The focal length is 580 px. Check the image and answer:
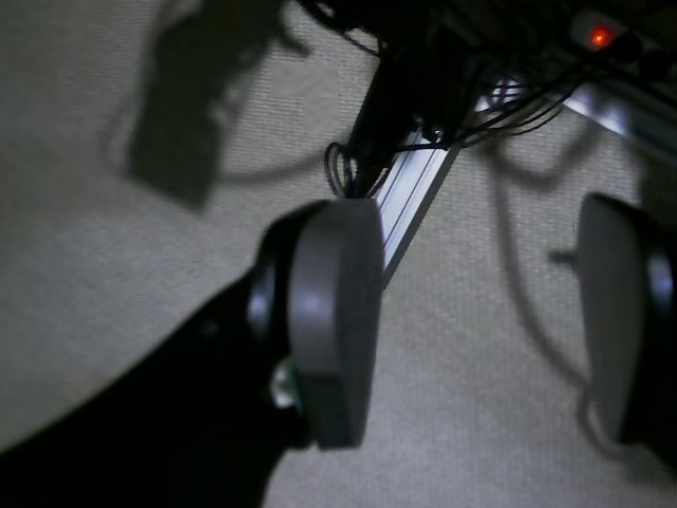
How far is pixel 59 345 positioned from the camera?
3.906ft

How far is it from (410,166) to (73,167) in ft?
2.12

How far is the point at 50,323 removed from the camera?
119.5cm

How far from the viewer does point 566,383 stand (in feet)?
2.51

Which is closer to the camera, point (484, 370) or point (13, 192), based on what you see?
point (484, 370)

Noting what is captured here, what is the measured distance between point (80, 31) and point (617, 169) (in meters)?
0.92

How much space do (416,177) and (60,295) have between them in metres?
0.73

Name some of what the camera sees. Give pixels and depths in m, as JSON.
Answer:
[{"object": "glowing red light", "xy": [602, 37], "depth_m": 0.655}]

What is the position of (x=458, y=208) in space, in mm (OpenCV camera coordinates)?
(170, -64, 801)

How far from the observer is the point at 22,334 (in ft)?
4.02

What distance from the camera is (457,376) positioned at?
0.84 metres

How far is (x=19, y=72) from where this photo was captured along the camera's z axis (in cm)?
116.1

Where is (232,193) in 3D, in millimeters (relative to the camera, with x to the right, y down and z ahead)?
(-160, -97, 996)

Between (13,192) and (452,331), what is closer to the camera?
(452,331)

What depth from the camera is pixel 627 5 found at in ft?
2.10

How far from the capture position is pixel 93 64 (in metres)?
1.09

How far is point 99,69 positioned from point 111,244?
0.30 m
